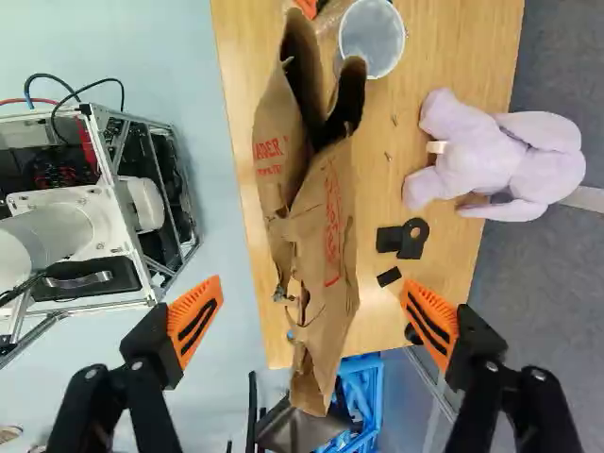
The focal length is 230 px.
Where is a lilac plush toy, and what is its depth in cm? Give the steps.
Position in the image: (510, 162)
Endpoints: (485, 218), (509, 113)
Apparent span = √((509 − 485)² + (218 − 113)²) = 108 px
Physical span ≈ 20.0 cm
Distance = focal length × physical span ÷ apparent span = 230 × 20.0 ÷ 108 = 42.6 cm
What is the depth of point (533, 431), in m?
0.061
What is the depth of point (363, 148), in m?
0.471
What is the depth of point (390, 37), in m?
0.330
